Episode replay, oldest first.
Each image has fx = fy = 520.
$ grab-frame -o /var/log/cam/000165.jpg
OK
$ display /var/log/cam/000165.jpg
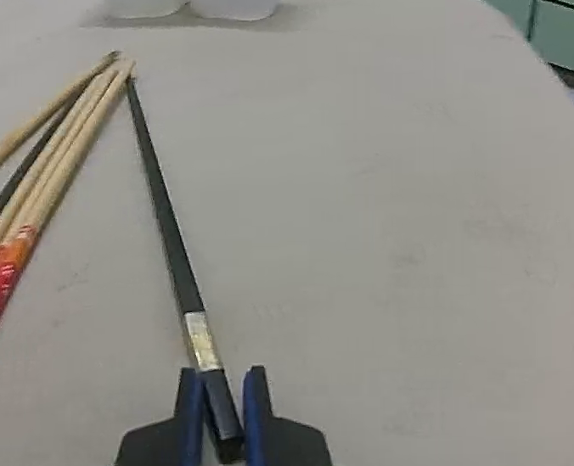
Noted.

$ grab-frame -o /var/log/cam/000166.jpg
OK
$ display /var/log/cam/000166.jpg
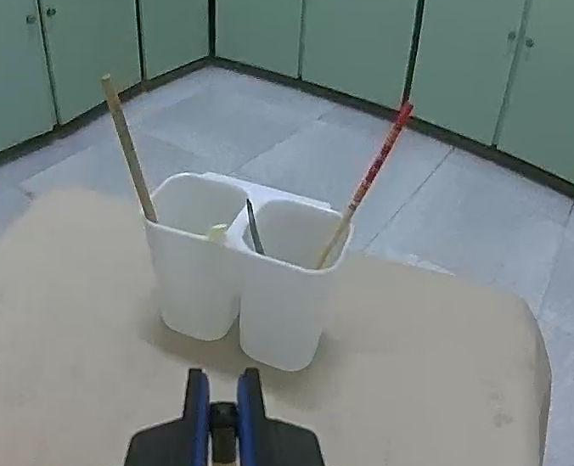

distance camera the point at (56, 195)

58.8 cm.

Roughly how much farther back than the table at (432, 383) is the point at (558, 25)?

98.7 cm.

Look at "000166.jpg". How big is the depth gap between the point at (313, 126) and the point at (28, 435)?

155.7 cm.

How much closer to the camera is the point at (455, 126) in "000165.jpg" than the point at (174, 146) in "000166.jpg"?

145.9 cm.

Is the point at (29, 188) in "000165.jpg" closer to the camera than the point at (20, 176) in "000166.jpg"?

Yep.

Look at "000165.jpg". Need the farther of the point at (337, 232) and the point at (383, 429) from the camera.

The point at (337, 232).

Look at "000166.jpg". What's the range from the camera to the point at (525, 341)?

47.0 cm.

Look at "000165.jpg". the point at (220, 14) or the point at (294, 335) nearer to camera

The point at (294, 335).

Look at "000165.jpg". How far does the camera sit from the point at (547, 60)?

161.5 cm.

